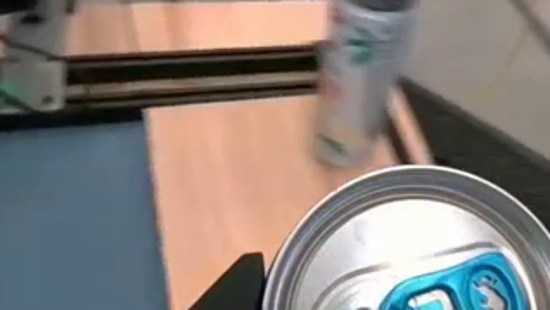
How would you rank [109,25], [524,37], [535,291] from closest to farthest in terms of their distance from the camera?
[535,291], [109,25], [524,37]

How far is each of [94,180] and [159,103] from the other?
96 millimetres

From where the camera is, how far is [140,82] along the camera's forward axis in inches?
22.33

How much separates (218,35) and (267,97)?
0.102 metres

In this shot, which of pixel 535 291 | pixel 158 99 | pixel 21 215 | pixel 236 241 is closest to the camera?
pixel 535 291

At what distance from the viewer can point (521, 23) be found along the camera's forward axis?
87.81 inches

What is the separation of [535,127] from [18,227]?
68.47 inches

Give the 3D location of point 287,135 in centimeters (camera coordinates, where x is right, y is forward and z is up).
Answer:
(1.3, 48.6, 1.6)

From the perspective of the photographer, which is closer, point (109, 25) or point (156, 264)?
point (156, 264)

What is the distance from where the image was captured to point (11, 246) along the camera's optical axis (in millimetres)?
456

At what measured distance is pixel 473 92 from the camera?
1908mm

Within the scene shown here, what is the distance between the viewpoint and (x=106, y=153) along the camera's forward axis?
52.3 centimetres

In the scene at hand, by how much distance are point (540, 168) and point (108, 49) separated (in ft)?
2.335

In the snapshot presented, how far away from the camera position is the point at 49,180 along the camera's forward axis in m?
0.499

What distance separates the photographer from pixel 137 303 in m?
0.428

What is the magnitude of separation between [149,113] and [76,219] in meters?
0.103

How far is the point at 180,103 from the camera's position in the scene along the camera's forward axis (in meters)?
0.552

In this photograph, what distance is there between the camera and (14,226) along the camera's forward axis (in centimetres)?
46.8

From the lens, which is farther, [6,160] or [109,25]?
[109,25]

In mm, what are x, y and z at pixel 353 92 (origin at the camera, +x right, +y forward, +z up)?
(56, 395, 43)

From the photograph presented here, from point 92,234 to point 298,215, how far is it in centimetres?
16.4

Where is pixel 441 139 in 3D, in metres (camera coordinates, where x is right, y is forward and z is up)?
(0.292, 0.951, 0.028)

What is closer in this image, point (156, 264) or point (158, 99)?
point (156, 264)
